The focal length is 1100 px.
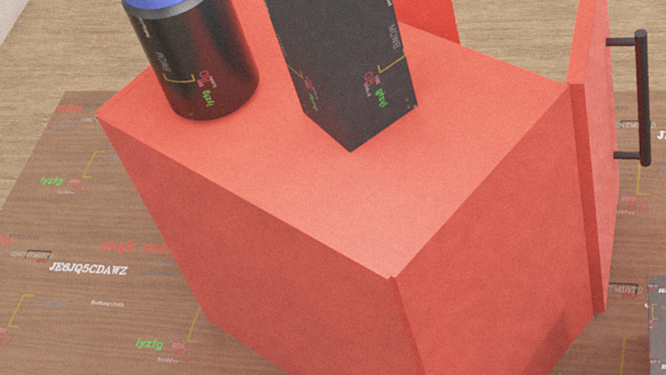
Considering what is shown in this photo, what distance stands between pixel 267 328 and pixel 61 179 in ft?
1.48

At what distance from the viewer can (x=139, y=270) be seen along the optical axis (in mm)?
1229

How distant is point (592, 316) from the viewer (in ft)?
3.45

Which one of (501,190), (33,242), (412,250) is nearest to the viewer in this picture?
(412,250)

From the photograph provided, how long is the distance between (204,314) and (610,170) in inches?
17.45

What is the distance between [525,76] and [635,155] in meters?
0.26

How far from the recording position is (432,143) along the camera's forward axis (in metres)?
0.82

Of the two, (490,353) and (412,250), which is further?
(490,353)

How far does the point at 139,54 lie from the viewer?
8.616ft

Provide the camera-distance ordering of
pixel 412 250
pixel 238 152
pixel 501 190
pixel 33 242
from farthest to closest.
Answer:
pixel 33 242, pixel 238 152, pixel 501 190, pixel 412 250

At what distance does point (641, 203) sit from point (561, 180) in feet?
0.91

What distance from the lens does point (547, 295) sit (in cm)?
95.2

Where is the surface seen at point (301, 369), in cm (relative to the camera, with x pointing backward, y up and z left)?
(-104.8, -17.3, 3.0)

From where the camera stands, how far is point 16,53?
2.75 metres

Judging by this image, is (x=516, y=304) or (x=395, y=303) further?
(x=516, y=304)

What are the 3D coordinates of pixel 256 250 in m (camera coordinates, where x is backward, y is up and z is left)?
(-0.895, -0.051, 0.062)

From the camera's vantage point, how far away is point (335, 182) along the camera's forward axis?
0.82 m

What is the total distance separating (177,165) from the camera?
2.901ft

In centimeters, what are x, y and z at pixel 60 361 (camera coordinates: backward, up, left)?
(-116.9, -18.4, 28.9)

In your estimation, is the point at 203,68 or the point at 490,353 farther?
the point at 490,353

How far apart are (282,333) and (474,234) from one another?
270 millimetres

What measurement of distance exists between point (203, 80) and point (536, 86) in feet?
0.84

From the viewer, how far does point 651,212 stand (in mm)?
1117
